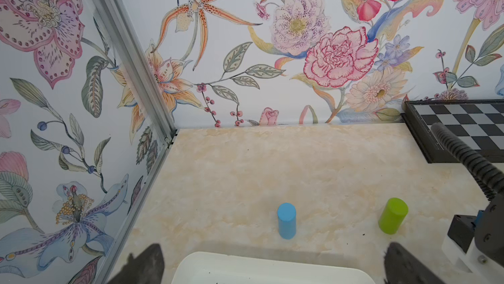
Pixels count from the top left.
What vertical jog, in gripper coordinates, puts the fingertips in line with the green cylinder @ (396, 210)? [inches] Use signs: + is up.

-6.6

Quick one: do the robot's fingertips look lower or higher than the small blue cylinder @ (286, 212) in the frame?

lower

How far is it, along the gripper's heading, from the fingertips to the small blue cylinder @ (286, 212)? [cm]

19.3

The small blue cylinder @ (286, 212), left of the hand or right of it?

right

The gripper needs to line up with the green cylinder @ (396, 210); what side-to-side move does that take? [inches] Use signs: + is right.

7.2

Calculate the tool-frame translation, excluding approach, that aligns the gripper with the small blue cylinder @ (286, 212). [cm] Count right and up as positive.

(1.7, -17.7)

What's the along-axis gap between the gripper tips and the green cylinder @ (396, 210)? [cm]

18.9

